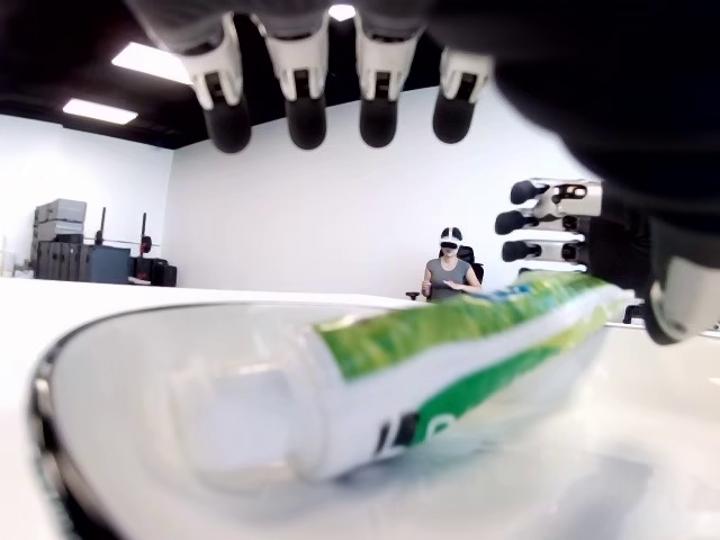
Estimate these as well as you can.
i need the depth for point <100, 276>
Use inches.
Roughly 151.2 inches.
